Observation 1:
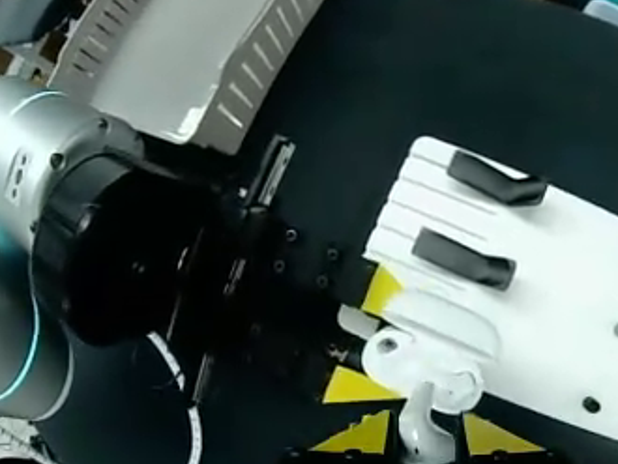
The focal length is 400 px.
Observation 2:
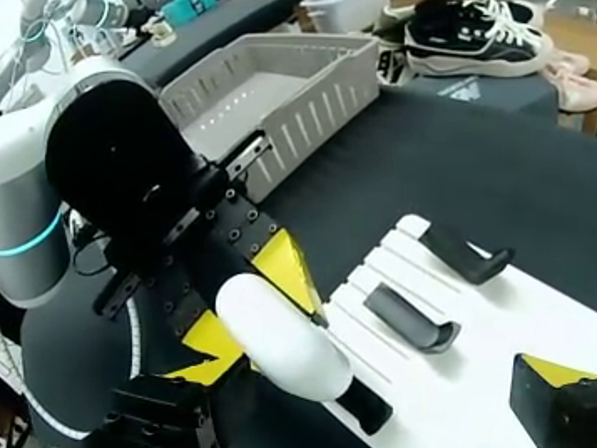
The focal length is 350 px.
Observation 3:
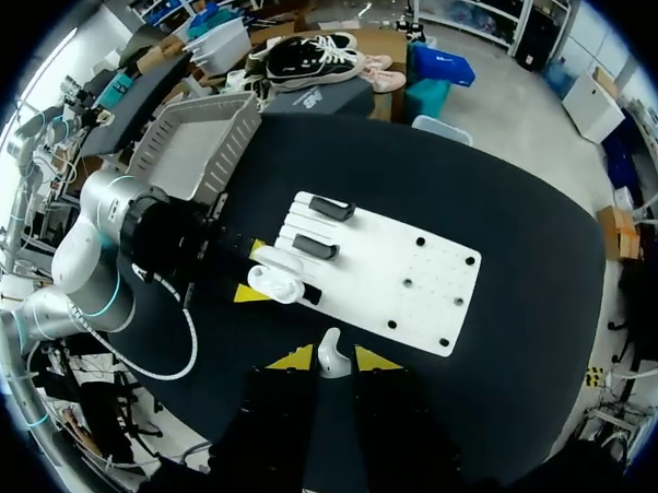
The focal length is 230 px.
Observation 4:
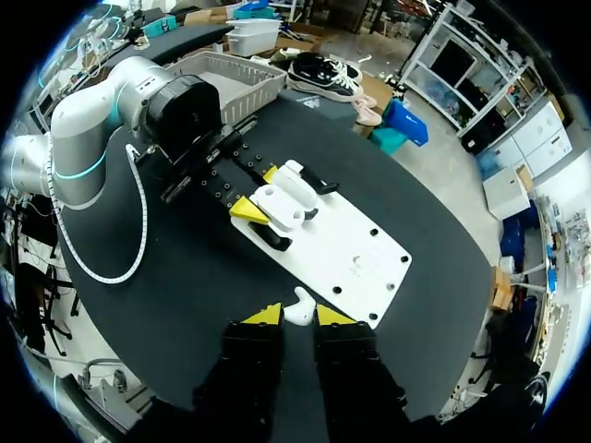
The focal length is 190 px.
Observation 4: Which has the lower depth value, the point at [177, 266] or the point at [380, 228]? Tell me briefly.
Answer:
The point at [177, 266], I think.
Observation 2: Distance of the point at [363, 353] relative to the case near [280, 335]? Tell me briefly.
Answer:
Somewhere around 5.6 inches.
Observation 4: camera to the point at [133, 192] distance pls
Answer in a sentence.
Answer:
I'd estimate 11.2 inches.
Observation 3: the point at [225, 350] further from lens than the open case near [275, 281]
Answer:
yep
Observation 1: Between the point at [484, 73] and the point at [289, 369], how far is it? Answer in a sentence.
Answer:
I'd say 10.9 inches.
